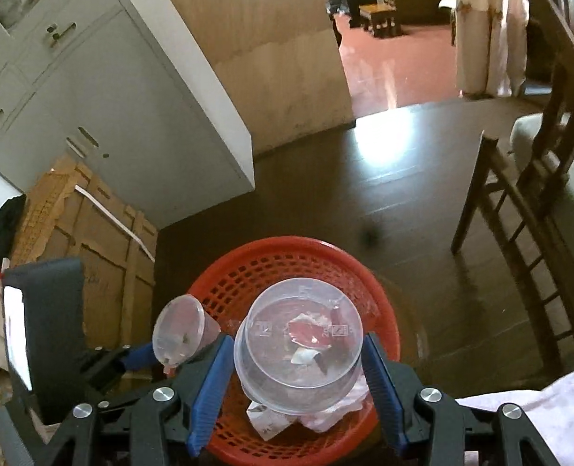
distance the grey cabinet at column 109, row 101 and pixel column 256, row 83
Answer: 0.66 m.
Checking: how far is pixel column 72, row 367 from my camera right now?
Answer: 0.09 m.
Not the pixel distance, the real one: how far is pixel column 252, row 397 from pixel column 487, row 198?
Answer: 0.61 m.
